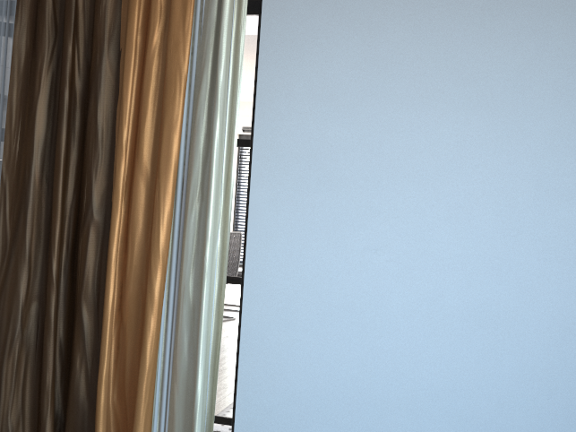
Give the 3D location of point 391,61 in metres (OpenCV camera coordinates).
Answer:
(0.34, -0.51, 2.61)

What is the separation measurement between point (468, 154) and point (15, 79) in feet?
5.15

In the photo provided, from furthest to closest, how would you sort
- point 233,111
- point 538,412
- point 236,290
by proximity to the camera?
1. point 236,290
2. point 233,111
3. point 538,412

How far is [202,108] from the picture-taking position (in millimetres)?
2675

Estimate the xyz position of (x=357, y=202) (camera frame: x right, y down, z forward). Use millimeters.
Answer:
(231, -47, 2642)

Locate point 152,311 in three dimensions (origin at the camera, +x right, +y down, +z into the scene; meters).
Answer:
(-0.45, 0.32, 2.65)

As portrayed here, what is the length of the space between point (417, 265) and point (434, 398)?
426mm

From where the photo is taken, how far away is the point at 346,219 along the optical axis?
8.70 ft

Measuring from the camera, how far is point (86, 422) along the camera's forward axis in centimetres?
274

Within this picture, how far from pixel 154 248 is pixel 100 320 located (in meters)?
0.34

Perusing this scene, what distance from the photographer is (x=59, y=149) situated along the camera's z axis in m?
2.71

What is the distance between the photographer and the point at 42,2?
108 inches

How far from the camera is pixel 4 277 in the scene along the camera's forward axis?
272cm

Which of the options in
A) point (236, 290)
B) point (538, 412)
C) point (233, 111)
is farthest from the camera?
point (236, 290)

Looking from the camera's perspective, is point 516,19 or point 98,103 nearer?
point 516,19

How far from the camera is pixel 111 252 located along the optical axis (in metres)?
2.68

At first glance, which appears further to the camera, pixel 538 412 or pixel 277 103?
pixel 277 103

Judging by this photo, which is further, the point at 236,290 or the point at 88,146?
the point at 236,290

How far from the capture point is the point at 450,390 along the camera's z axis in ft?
8.45

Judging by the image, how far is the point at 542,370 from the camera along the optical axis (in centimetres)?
251

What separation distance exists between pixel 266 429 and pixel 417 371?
552mm

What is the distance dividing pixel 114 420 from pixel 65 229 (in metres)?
0.68

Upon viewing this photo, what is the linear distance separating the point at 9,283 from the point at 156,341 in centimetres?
56
